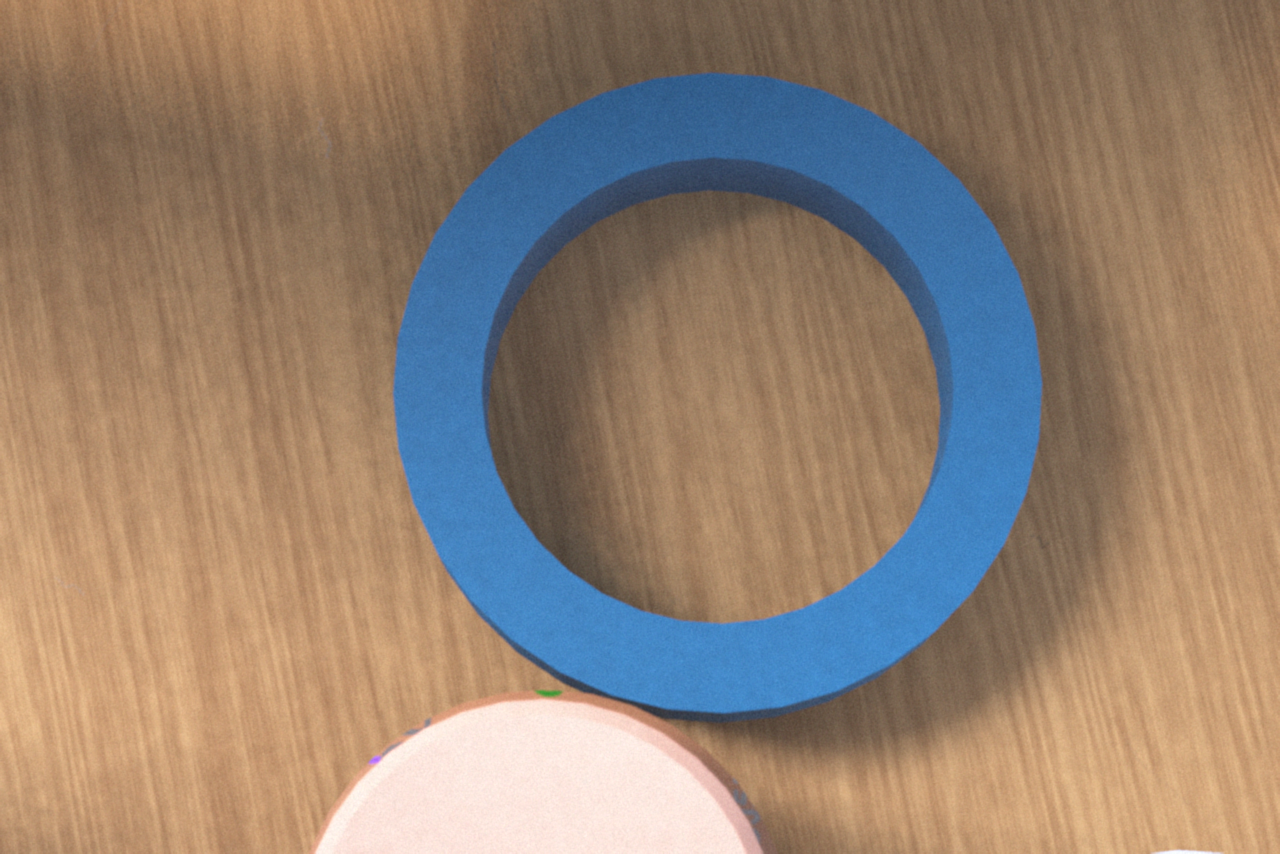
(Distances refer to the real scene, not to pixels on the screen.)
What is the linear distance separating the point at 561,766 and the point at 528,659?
143 millimetres

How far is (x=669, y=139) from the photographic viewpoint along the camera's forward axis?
54.1 centimetres

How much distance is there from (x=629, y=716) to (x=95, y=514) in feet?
0.521

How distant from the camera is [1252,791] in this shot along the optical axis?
1.801ft

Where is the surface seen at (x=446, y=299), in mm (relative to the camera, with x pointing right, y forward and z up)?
(-31, 537, 21)

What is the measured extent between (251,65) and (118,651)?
0.335 ft

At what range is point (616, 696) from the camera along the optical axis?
52.8 cm

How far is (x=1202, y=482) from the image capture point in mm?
557

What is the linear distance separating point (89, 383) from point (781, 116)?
0.125m

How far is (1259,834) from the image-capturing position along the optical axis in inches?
21.57

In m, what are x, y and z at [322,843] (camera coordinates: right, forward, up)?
(-0.039, 0.407, -0.051)

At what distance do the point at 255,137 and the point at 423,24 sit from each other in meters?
0.035

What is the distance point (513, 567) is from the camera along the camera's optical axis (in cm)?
53.0

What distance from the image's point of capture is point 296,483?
0.556 meters

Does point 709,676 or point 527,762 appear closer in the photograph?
point 527,762

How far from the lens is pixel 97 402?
1.832 ft

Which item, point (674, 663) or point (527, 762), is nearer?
point (527, 762)

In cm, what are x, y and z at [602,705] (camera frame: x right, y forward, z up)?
(-0.5, 42.7, -3.6)

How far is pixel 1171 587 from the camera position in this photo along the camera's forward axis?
0.554 metres

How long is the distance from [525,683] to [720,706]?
40 millimetres

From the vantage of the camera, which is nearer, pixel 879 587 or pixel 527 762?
pixel 527 762
